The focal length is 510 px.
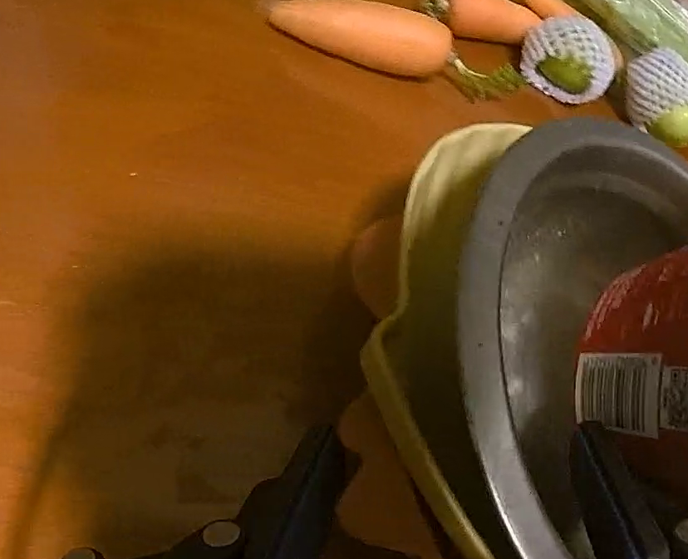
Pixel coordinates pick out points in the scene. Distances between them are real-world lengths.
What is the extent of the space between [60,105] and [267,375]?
0.14 m

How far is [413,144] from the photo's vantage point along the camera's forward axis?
214 millimetres

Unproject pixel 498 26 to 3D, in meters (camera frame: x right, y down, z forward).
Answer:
(0.084, -0.152, 0.267)

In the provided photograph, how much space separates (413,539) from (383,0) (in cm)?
28.8

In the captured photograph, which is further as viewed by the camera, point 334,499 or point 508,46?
point 508,46

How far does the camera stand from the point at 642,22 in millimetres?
270

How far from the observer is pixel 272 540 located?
0.08m

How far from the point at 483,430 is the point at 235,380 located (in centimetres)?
7.9

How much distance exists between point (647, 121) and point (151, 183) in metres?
0.29

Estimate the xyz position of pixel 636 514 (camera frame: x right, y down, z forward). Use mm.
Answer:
(49, 41, 70)

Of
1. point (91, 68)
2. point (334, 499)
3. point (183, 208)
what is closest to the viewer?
point (334, 499)

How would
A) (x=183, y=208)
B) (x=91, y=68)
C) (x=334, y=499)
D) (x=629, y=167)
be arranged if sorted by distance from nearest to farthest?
(x=334, y=499) < (x=629, y=167) < (x=183, y=208) < (x=91, y=68)

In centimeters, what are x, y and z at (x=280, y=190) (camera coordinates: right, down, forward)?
(-2.3, -3.1, 18.1)

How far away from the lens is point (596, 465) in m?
0.09

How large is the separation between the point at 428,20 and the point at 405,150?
7.0 centimetres

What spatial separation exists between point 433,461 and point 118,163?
146 mm

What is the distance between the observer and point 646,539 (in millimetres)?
64

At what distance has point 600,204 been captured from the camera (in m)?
0.14

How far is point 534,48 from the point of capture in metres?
0.26

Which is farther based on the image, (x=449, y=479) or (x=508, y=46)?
(x=508, y=46)

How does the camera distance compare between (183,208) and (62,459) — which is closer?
(62,459)

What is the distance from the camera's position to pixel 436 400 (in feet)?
0.31

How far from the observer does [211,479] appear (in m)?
0.12
